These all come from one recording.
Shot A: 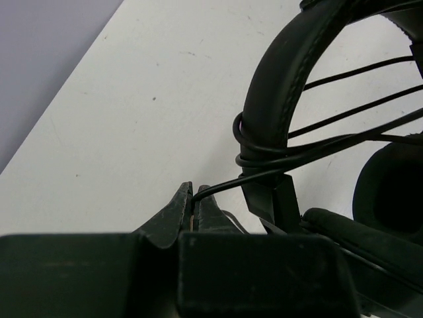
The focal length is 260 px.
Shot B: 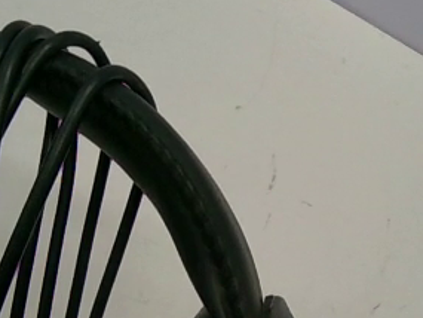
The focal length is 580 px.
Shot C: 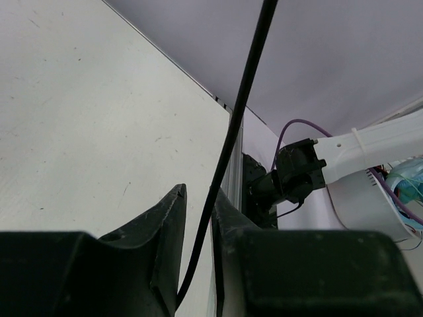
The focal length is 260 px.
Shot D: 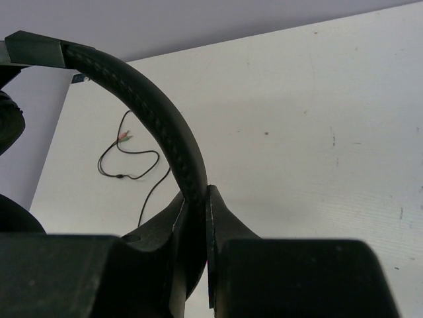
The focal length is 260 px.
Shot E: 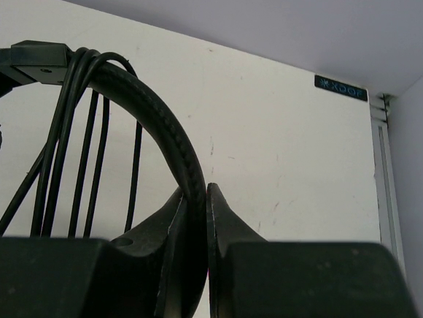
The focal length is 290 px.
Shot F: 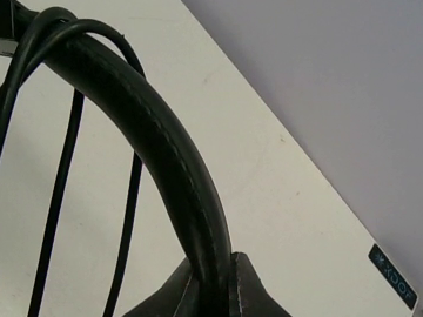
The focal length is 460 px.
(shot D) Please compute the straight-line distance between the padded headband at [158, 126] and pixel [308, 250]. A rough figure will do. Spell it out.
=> Eight centimetres
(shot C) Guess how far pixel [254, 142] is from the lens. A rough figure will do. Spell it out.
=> Sixty-five centimetres
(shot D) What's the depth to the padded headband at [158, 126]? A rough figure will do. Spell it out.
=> Eleven centimetres
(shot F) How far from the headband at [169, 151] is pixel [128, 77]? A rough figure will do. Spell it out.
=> Two centimetres
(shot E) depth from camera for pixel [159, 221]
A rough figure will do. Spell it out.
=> Ten centimetres
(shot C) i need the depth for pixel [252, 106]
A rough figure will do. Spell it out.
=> Seventy-one centimetres
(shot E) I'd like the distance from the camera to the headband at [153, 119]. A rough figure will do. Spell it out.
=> Twelve centimetres
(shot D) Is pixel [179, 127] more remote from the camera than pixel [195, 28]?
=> Nope
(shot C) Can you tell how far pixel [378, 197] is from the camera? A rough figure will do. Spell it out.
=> Seventy centimetres
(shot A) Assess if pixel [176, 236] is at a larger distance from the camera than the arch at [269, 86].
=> Nope
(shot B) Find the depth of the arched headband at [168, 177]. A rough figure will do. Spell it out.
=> Twelve centimetres
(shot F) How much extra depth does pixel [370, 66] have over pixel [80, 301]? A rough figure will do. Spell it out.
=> Sixteen centimetres
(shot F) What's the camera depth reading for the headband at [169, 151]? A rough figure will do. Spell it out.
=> Twelve centimetres
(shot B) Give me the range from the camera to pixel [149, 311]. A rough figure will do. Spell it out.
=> Thirty-eight centimetres
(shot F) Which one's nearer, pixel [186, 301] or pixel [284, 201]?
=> Pixel [186, 301]
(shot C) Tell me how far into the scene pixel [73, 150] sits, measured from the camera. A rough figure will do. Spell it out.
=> Thirty centimetres
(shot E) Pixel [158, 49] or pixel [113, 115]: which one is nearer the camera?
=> Pixel [113, 115]
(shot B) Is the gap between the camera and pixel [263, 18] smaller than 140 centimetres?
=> Yep
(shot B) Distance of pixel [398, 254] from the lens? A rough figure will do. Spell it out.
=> Forty-six centimetres
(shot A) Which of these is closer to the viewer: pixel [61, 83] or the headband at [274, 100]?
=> The headband at [274, 100]
